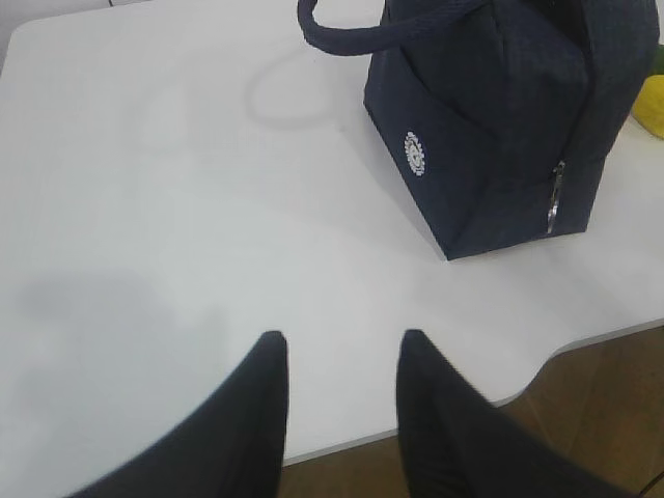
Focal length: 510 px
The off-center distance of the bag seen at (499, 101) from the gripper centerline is 3.6 in right.
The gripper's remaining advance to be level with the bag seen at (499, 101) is 7.9 in.
